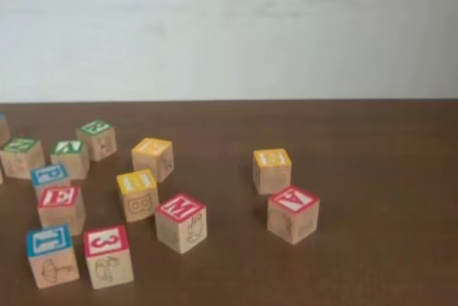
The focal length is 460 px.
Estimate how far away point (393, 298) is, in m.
0.32
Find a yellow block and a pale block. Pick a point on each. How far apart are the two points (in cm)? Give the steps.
Yellow block: at (137, 182), depth ≈ 39.9 cm
Pale block: at (51, 254), depth ≈ 32.4 cm
Offset across the image ≈ 6.7 cm
Depth offset = 39.9 - 32.4 = 7.5 cm
Total distance = √(offset across the image² + depth offset²) = √(6.7² + 7.5²) = 10.1 cm
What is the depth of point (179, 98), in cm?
63.2
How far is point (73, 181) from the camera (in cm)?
46.0
